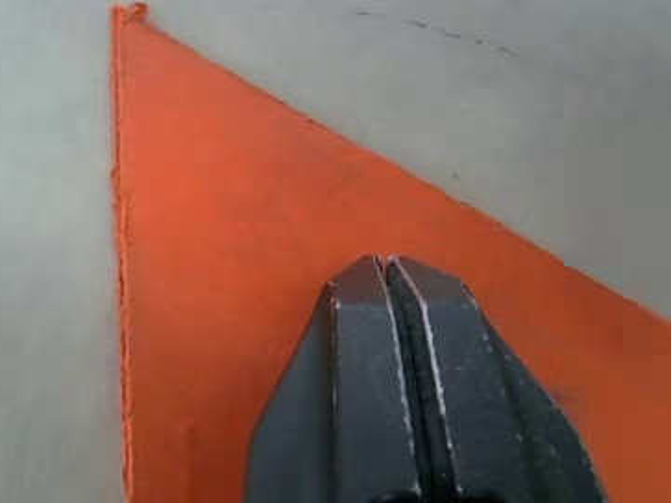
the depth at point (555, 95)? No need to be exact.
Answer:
Roughly 140 mm
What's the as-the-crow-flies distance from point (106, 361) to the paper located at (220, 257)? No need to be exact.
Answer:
Roughly 21 mm
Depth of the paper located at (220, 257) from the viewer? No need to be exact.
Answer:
Roughly 103 mm
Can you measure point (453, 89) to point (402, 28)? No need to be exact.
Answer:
Roughly 19 mm
